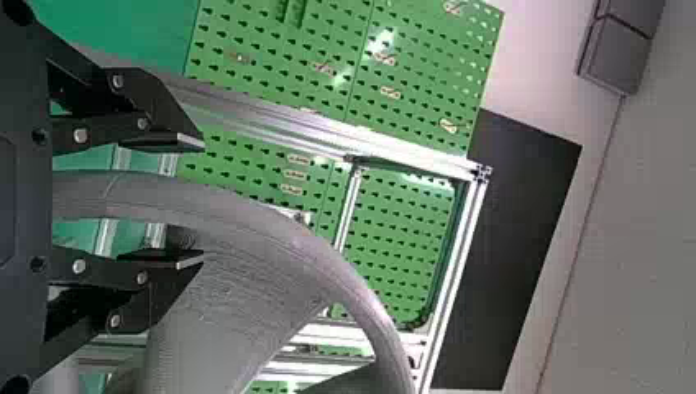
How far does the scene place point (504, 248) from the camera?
1544mm

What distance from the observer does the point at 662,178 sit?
148.3cm

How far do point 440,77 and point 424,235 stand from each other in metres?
0.575

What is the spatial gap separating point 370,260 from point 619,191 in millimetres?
1252

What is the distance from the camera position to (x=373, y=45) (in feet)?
3.840

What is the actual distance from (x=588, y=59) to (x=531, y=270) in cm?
96.7

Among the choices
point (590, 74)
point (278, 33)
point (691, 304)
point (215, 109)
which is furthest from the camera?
point (590, 74)

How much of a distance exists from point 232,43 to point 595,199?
1749mm

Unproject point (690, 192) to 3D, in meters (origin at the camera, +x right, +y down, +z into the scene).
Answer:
(1.360, -0.027, 1.393)

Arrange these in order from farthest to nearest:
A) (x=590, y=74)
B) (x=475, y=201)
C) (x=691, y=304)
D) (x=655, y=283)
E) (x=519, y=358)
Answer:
(x=519, y=358)
(x=590, y=74)
(x=655, y=283)
(x=691, y=304)
(x=475, y=201)

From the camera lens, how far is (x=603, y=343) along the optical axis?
5.127 feet

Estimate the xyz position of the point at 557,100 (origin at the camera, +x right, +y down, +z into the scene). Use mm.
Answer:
(940, -441, 1572)

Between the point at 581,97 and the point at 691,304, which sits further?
the point at 581,97

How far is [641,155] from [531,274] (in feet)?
2.366

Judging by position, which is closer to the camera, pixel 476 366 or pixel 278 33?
pixel 278 33

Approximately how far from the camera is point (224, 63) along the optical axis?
3.417 ft

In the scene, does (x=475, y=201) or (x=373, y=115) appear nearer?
(x=475, y=201)

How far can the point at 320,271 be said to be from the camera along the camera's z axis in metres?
0.153

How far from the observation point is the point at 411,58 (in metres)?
1.216

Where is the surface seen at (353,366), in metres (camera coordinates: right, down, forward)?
(0.007, 0.172, 0.363)

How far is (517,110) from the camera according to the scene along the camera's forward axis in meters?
1.514

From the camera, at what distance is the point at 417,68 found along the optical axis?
1.228 m

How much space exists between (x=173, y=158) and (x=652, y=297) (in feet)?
6.130
